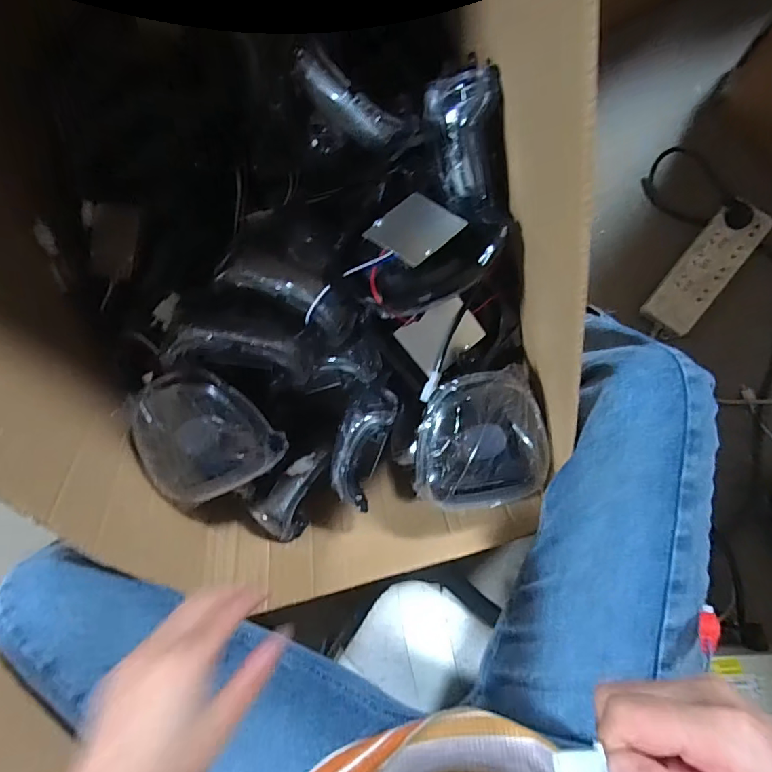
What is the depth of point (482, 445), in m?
0.419
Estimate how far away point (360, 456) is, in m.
0.453
